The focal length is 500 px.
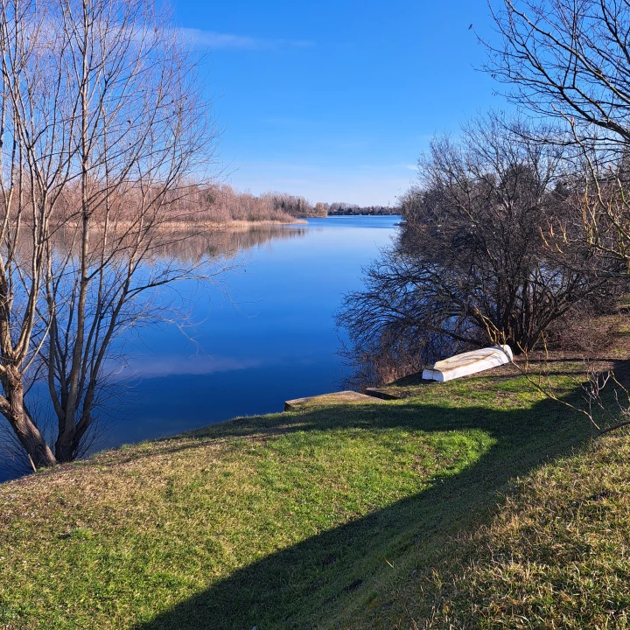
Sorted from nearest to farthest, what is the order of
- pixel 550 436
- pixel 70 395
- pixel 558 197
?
pixel 550 436 < pixel 70 395 < pixel 558 197

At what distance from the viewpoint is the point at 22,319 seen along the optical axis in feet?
30.3

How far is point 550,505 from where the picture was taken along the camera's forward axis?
3600mm

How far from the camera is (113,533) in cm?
540

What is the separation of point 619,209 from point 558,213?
738 centimetres

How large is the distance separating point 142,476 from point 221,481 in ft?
3.68

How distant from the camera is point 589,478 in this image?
3859mm

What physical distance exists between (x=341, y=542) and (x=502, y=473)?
6.55 ft

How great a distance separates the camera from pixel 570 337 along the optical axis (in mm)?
15484

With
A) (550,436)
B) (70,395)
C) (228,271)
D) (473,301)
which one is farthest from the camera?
(473,301)

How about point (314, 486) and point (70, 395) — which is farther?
point (70, 395)

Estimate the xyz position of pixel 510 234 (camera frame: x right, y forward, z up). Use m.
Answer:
(5.77, 14.84, 2.39)

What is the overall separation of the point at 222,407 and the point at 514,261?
377 inches

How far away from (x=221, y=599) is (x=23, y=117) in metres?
7.22

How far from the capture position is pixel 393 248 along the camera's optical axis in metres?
24.3

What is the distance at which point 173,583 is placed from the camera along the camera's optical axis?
468 centimetres

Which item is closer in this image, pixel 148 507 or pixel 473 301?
pixel 148 507

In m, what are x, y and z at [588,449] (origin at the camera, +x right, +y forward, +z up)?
(2.52, 4.65, -1.24)

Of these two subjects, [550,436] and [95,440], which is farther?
[95,440]

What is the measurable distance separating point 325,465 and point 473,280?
1114 centimetres

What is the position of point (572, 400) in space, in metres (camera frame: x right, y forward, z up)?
(4.95, 9.68, -1.64)

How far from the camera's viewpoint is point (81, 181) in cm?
901

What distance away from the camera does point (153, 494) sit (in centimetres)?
625
